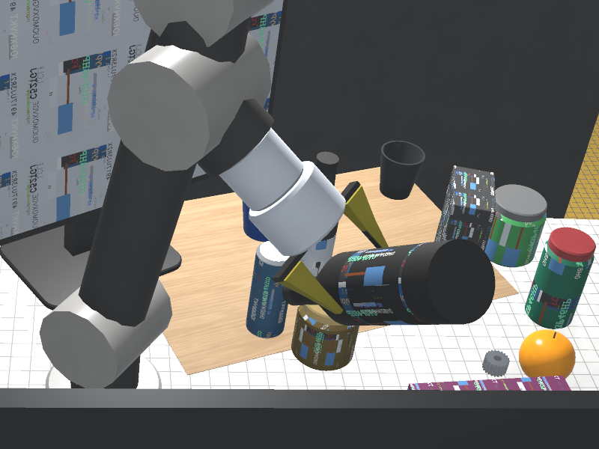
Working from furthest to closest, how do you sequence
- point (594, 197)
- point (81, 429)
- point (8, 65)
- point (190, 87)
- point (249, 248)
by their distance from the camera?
point (594, 197) → point (249, 248) → point (8, 65) → point (190, 87) → point (81, 429)

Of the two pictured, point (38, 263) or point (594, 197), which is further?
point (594, 197)

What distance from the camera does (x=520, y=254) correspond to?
1.77 m

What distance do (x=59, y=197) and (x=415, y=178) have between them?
603 mm

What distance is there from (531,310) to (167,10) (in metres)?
0.85

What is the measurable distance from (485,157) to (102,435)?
4.826 feet

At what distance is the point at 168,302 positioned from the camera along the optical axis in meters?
1.39

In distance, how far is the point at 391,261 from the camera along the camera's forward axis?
1.07 metres

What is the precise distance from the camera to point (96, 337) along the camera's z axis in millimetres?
1302

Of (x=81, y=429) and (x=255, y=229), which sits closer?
(x=81, y=429)

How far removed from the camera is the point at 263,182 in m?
1.08

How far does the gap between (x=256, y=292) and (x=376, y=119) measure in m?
0.69

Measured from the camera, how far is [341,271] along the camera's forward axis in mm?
1145

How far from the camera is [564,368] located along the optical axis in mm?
1547

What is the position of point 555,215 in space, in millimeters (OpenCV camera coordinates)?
(515, -17, 2335)

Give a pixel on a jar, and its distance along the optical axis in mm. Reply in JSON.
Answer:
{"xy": [560, 278], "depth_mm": 1625}

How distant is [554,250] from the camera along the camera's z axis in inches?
63.66

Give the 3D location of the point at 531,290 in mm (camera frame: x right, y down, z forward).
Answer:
(335, 96, 1682)
